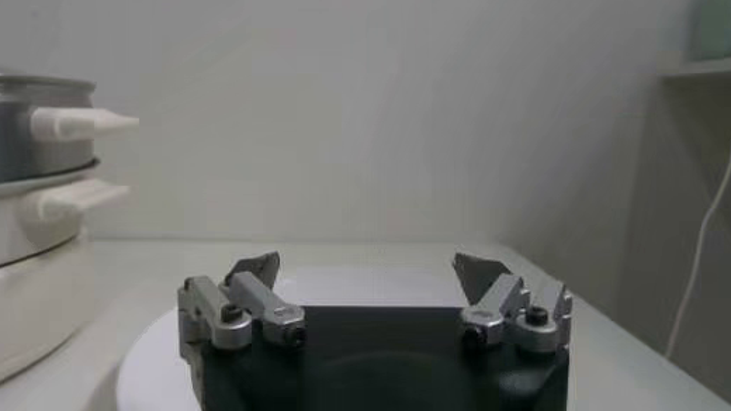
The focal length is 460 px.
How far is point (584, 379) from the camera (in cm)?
36.8
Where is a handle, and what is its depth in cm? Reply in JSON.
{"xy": [49, 204], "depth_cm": 32.7}
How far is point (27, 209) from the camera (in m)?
0.32
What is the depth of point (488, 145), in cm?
72.9
